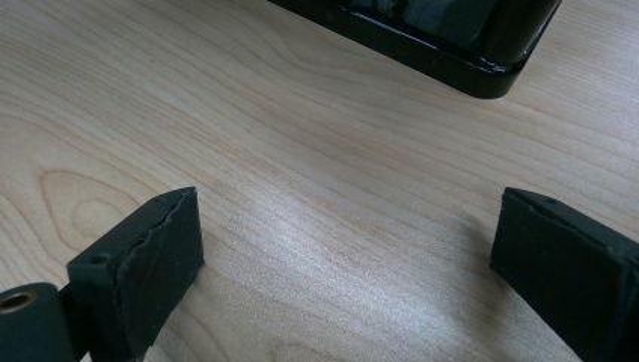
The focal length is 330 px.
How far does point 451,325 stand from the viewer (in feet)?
0.297

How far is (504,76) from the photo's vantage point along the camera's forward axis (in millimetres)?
119

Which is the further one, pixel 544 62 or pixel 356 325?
pixel 544 62

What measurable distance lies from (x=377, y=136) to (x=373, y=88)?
23mm

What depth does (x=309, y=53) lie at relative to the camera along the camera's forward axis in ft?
0.458

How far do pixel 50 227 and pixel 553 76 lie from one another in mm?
195

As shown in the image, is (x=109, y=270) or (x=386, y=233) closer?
(x=109, y=270)

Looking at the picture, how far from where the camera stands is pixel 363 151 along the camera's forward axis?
4.60 inches

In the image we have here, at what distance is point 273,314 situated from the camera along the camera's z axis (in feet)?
0.303

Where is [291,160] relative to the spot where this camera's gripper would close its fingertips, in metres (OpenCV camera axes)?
(-0.018, -0.014, 0.003)

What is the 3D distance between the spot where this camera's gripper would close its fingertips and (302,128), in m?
0.031

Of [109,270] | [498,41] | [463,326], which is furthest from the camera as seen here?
[498,41]

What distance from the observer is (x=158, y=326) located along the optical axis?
67mm

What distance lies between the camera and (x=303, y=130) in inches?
4.78

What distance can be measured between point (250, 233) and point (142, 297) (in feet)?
0.148

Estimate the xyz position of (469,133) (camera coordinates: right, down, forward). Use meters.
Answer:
(0.055, -0.017, 0.120)

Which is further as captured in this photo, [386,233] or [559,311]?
[386,233]

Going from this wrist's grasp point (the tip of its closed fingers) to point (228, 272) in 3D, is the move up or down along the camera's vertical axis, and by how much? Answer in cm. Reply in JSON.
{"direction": "down", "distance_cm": 2.1}

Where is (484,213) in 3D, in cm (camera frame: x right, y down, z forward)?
(5.4, 1.1, 10.6)

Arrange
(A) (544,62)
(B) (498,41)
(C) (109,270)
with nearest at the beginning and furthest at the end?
(C) (109,270) < (B) (498,41) < (A) (544,62)

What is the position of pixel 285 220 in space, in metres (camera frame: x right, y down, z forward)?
(-0.011, 0.013, 0.105)

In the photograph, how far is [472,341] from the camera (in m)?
0.088

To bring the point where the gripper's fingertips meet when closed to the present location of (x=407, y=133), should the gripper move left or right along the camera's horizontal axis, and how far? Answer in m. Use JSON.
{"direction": "right", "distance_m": 0.024}

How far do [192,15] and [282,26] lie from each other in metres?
0.044

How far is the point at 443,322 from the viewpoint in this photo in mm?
91

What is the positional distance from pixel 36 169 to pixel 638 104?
225 mm

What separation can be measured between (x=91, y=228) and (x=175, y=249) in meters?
0.054
